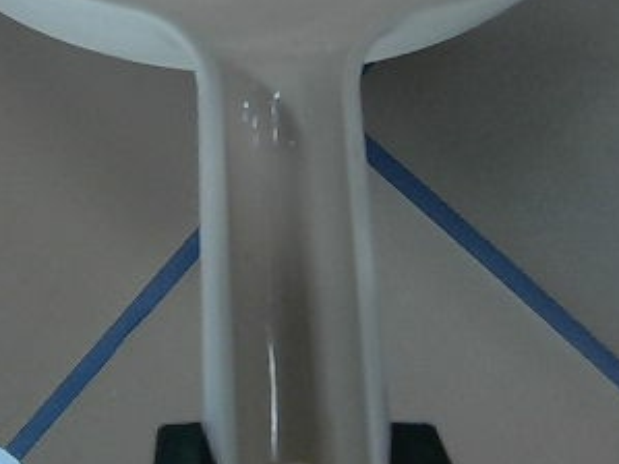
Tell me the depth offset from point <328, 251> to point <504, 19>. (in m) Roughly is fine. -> 0.28
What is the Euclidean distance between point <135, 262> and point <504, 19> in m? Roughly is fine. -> 0.21
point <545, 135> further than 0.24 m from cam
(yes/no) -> yes
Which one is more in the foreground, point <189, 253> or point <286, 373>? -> point <286, 373>
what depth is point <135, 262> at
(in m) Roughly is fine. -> 0.47
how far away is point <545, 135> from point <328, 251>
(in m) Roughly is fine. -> 0.32
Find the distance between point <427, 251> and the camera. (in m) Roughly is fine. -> 0.47
